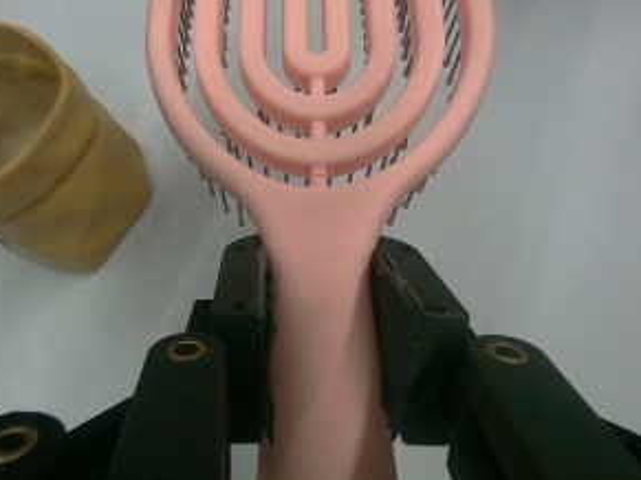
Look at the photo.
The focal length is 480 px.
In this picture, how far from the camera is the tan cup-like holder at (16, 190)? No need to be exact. 6in.
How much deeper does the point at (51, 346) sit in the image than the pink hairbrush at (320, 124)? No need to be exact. 4in.
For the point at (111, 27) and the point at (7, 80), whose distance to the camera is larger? The point at (111, 27).
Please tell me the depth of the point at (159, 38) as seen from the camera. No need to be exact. 3in.
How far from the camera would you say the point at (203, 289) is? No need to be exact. 8in.
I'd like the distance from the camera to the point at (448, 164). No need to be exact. 9in.
